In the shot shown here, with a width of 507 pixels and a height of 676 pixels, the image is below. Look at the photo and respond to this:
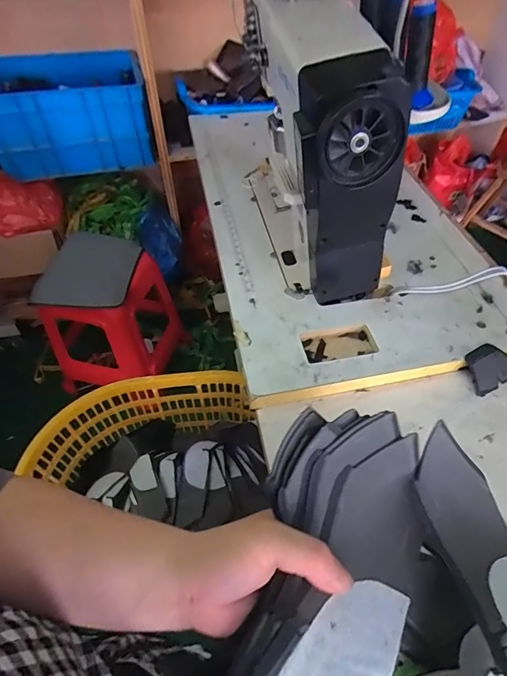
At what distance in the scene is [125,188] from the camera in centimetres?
186.9

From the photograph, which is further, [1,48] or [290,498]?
[1,48]

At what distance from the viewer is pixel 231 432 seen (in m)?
0.964

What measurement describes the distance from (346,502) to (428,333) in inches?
22.81

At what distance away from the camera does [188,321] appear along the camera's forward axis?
199.2 centimetres

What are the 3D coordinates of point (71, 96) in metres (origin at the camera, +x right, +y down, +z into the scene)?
(-0.630, -0.839, 1.453)

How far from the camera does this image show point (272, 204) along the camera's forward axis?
1.054 meters

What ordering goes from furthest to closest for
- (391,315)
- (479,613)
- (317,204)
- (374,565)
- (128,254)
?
(128,254) → (391,315) → (317,204) → (374,565) → (479,613)

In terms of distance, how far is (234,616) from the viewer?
0.813ft

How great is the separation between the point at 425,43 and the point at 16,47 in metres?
1.890

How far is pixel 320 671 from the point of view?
21.3cm

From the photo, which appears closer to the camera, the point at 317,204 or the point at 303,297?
the point at 317,204

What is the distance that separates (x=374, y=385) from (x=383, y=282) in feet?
0.848

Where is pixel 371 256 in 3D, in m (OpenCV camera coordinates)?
(0.220, -0.150, 0.733)

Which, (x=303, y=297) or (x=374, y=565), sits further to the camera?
(x=303, y=297)

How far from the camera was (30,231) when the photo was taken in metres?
1.707

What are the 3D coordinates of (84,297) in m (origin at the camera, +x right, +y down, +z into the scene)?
(-0.682, -0.161, 1.658)

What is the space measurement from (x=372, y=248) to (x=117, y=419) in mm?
721

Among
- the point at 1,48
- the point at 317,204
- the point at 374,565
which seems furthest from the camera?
the point at 1,48

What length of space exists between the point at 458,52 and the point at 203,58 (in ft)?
3.441

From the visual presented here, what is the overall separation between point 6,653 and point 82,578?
63 millimetres

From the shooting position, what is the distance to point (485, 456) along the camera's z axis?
619mm

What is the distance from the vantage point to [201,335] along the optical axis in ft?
5.953
